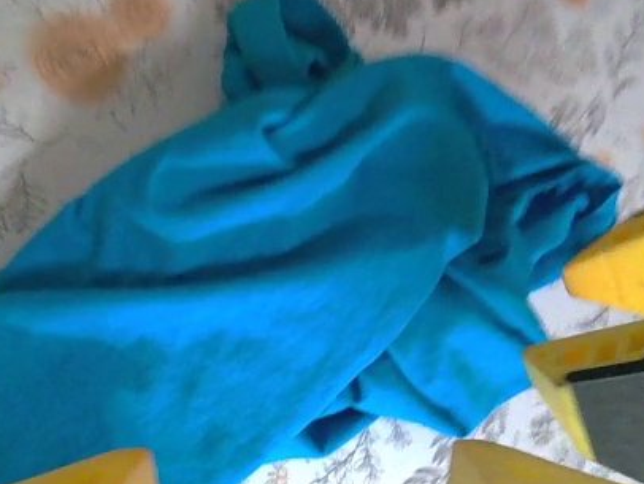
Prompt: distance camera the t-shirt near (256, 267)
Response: I'd say 8.7 inches.

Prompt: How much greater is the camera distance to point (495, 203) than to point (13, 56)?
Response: It's 3.4 inches farther away.

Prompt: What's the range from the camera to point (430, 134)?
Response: It's roughly 10.8 inches from the lens.

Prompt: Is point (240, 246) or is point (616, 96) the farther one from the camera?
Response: Point (616, 96) is farther.

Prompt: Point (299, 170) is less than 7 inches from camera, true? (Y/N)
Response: N

